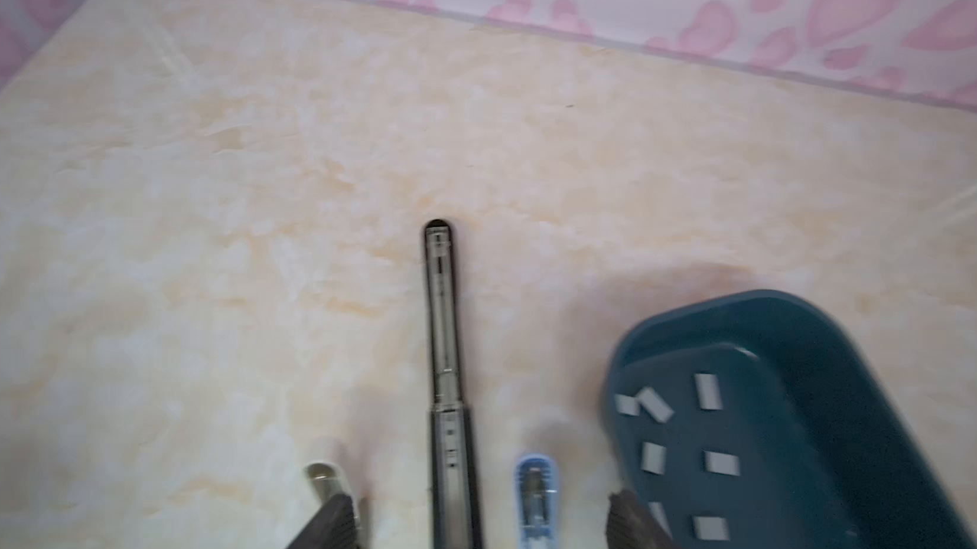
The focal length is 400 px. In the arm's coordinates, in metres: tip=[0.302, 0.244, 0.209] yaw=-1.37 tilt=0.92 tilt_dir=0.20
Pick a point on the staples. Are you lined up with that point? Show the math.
Staples: pixel (721, 462)
Spot straight below the gripper: (475, 501)
Error right in the picture ≈ 0.171 m
Error up in the picture ≈ 0.020 m
Picture right, in the arm's axes = (cos(yaw), sin(yaw)) = (cos(-1.37), sin(-1.37)) = (0.199, -0.980)
Picture up, in the arm's axes = (-sin(yaw), cos(yaw)) = (0.980, 0.199)
Move = error right * picture right + error up * picture up = 0.171 * (0.199, -0.980) + 0.020 * (0.980, 0.199) = (0.054, -0.164) m
Target = tip + move = (0.302, 0.244) + (0.054, -0.164) = (0.356, 0.080) m
Length of the move = sqrt(0.054^2 + (-0.164)^2) = 0.173 m
Lined up (within 0.02 m)? 0.173 >= 0.02, so no
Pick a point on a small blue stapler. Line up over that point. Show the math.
Small blue stapler: pixel (539, 522)
Spot straight below the gripper: (475, 501)
Error right in the picture ≈ 0.040 m
Error up in the picture ≈ -0.011 m
Picture right, in the arm's axes = (cos(yaw), sin(yaw)) = (cos(-1.37), sin(-1.37)) = (0.199, -0.980)
Picture up, in the arm's axes = (-sin(yaw), cos(yaw)) = (0.980, 0.199)
Move = error right * picture right + error up * picture up = 0.040 * (0.199, -0.980) + (-0.011) * (0.980, 0.199) = (-0.003, -0.041) m
Target = tip + move = (0.302, 0.244) + (-0.003, -0.041) = (0.299, 0.203) m
Length of the move = sqrt((-0.003)^2 + (-0.041)^2) = 0.041 m
Lined up to begin with (within 0.02 m)? 0.041 >= 0.02, so no
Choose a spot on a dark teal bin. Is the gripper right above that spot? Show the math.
Dark teal bin: pixel (805, 357)
Spot straight below the gripper: (475, 501)
Error right in the picture ≈ 0.229 m
Error up in the picture ≈ 0.081 m
Picture right, in the arm's axes = (cos(yaw), sin(yaw)) = (cos(-1.37), sin(-1.37)) = (0.199, -0.980)
Picture up, in the arm's axes = (-sin(yaw), cos(yaw)) = (0.980, 0.199)
Move = error right * picture right + error up * picture up = 0.229 * (0.199, -0.980) + 0.081 * (0.980, 0.199) = (0.125, -0.208) m
Target = tip + move = (0.302, 0.244) + (0.125, -0.208) = (0.427, 0.036) m
Length of the move = sqrt(0.125^2 + (-0.208)^2) = 0.243 m
Lined up (within 0.02 m)? 0.243 >= 0.02, so no
